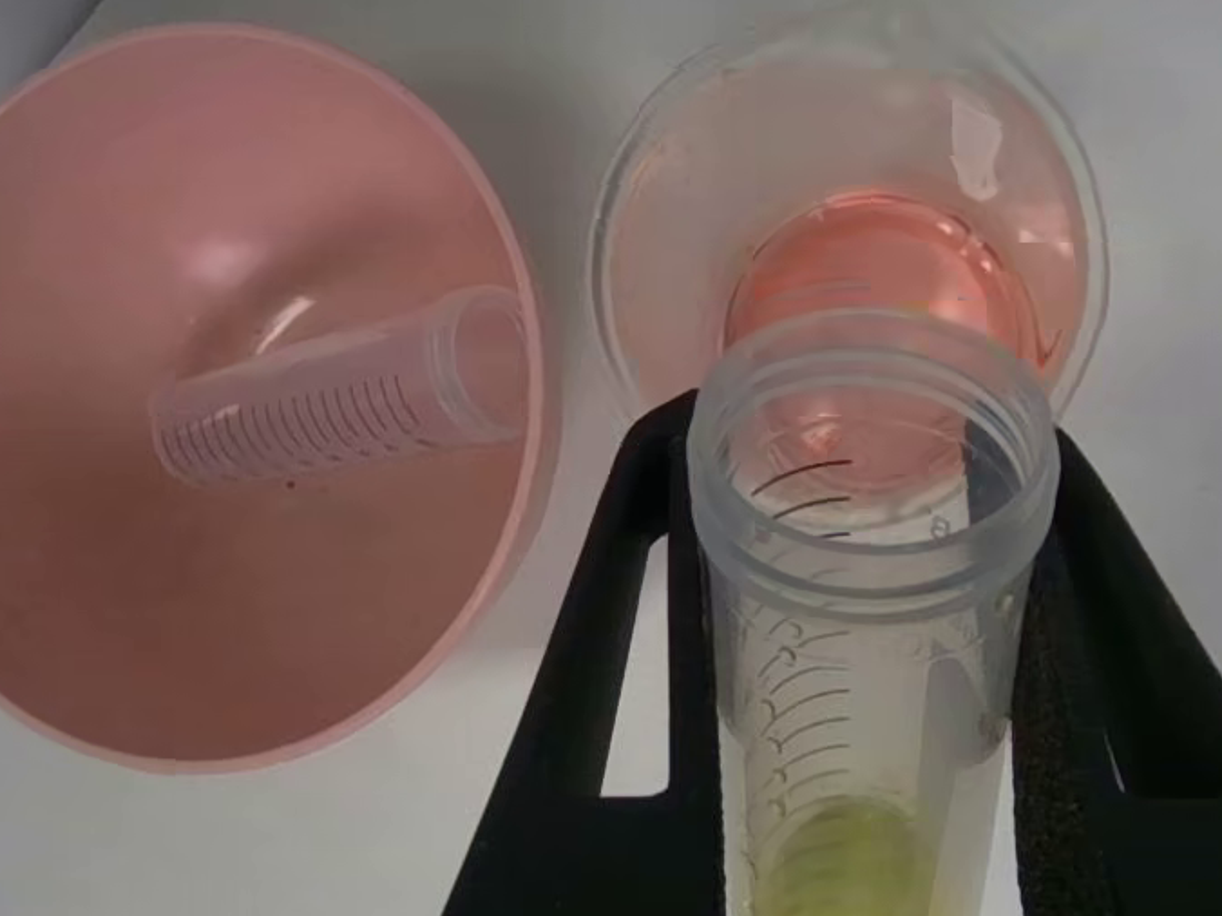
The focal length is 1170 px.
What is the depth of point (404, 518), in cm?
29.5
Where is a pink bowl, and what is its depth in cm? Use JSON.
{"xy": [49, 632], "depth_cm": 25.5}
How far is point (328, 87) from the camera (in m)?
0.245
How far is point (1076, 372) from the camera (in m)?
0.275
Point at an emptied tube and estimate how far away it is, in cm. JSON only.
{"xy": [346, 408], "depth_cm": 24.9}
